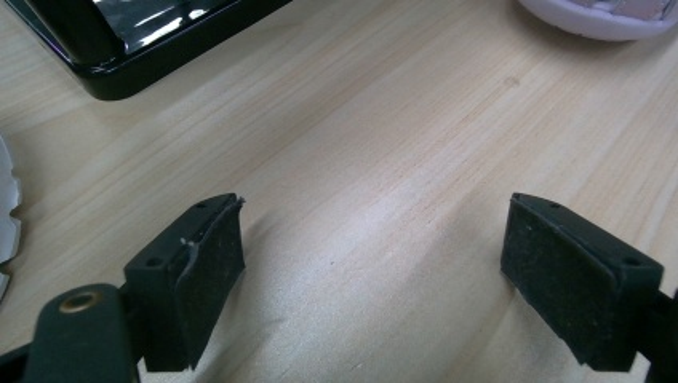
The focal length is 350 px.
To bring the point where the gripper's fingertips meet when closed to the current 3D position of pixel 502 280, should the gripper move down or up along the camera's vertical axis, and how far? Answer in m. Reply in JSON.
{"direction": "down", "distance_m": 0.018}

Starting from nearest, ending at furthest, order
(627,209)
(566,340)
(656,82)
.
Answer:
(566,340), (627,209), (656,82)

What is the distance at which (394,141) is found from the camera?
125mm

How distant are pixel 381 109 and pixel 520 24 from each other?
0.276ft

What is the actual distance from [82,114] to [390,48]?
12.5 cm

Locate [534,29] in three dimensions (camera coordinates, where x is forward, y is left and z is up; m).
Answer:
(0.156, -0.088, 0.074)

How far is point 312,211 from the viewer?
11.2 centimetres

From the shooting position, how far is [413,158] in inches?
4.80

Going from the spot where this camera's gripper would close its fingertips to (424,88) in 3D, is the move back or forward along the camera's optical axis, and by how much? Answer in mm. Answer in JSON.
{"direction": "forward", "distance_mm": 24}

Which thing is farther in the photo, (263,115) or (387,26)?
(387,26)

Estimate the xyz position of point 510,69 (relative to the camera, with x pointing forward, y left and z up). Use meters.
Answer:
(0.143, -0.071, 0.051)

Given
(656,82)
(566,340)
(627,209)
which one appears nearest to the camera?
(566,340)

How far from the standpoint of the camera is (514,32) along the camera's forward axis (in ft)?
0.508

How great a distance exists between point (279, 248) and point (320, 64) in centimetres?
8.0

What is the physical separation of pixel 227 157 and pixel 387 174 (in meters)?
0.056

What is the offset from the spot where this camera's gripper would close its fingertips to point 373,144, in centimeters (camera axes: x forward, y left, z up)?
(1.1, -0.3, 2.4)

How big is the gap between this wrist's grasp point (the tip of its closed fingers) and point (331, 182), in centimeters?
1.6

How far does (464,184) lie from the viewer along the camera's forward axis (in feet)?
0.383

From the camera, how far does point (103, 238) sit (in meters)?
0.107

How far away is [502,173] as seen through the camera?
0.119 metres

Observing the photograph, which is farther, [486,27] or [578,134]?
[486,27]

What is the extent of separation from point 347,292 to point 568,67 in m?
0.132

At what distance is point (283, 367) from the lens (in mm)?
90

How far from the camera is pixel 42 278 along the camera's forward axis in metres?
0.101

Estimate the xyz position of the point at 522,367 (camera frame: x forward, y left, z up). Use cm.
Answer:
(9.0, -4.8, -4.6)

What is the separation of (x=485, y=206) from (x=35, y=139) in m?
0.159

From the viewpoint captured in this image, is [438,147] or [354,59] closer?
[438,147]
